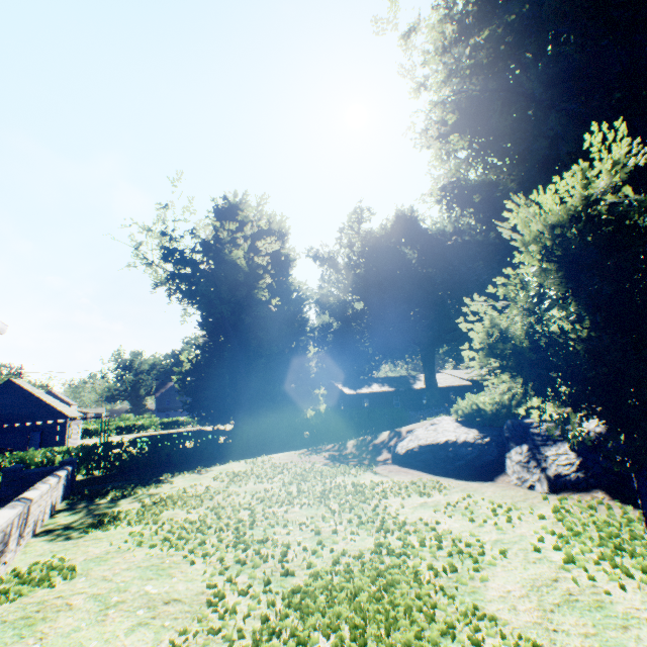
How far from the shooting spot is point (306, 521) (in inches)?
259

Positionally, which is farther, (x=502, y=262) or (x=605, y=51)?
(x=502, y=262)

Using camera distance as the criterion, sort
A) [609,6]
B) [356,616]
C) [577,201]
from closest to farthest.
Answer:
[356,616] < [577,201] < [609,6]

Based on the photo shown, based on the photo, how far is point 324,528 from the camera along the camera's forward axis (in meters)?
6.16

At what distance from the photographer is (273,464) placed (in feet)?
41.4

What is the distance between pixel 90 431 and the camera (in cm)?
5091

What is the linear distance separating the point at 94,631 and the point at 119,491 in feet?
24.8

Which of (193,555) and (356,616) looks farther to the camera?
(193,555)

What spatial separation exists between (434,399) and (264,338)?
84.4 ft

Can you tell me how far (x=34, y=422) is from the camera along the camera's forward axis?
33.7 m

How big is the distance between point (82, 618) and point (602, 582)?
20.4 feet

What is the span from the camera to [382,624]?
3.42 m

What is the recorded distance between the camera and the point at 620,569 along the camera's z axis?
4.06 m

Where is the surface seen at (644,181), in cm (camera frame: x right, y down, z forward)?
(1540, -682, 1552)

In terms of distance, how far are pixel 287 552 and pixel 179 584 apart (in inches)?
63.5

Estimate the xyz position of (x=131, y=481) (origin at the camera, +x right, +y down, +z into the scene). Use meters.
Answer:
(-6.74, 5.56, 11.38)

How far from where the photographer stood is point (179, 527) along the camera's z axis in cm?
662

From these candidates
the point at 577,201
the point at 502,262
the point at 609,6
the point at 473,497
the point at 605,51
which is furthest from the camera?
the point at 502,262

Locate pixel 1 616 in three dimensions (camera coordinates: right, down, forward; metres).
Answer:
(-3.99, 3.62, 4.00)

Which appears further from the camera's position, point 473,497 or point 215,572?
point 473,497

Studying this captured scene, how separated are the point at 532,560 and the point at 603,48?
2446cm

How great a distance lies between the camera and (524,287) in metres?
4.19

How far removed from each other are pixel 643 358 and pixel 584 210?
1825mm
